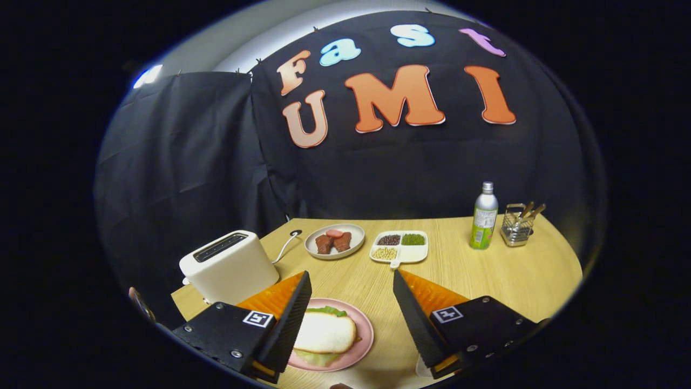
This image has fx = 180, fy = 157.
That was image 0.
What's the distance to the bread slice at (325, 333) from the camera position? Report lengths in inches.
7.8 inches

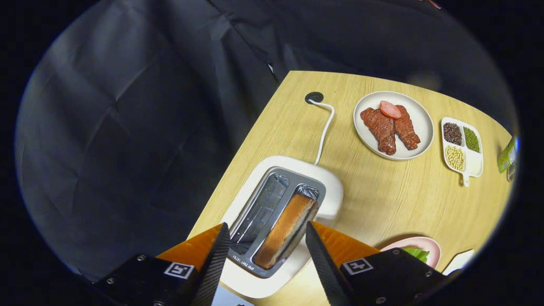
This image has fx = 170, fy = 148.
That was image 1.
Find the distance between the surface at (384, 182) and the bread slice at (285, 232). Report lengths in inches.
9.7 inches

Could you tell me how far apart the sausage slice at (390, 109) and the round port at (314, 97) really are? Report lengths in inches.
9.2 inches

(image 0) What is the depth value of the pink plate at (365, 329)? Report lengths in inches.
8.3 inches

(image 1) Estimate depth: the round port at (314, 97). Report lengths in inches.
19.3 inches

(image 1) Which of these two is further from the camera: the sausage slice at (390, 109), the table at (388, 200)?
The sausage slice

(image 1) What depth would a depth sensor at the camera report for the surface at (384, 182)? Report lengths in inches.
11.7 inches

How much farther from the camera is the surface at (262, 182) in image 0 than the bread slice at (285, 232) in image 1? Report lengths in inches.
35.1 inches

